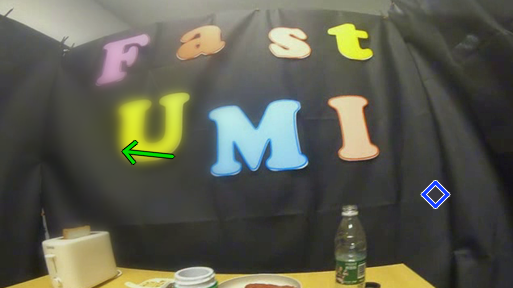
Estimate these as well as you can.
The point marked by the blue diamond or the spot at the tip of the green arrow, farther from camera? the spot at the tip of the green arrow
